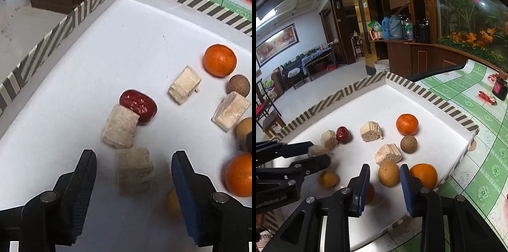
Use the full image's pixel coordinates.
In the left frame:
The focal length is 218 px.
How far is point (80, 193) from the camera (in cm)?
8.5
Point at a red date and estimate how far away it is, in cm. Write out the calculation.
Pixel: (138, 106)
Edges: (125, 91), (151, 118)
Size in pixels = √((151 - 125)² + (118 - 91)²) = 37 px
Real size ≈ 2.6 cm
Distance = focal length · real size / size in pixels = 218 · 2.6 / 37 = 15.3 cm
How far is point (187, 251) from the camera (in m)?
0.113
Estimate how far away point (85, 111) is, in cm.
15.6
